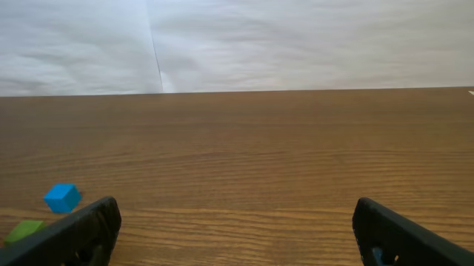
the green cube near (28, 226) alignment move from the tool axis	Left: 23 centimeters; down: 14 centimeters
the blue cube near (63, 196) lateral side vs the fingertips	Left
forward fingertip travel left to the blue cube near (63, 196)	16 centimeters
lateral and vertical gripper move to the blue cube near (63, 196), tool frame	Left: 23 centimeters; down: 14 centimeters
